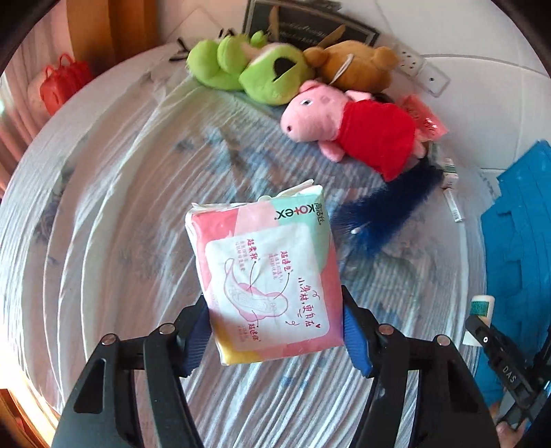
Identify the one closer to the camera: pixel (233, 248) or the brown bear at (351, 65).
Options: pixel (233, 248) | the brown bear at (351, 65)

pixel (233, 248)

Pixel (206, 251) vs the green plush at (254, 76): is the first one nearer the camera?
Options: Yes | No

Yes

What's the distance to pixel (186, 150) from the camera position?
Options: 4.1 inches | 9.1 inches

9.1 inches

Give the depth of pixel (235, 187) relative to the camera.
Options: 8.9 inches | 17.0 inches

8.9 inches

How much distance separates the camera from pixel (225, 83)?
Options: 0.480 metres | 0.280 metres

0.280 metres

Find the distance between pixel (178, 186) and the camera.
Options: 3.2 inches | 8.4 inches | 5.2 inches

8.4 inches

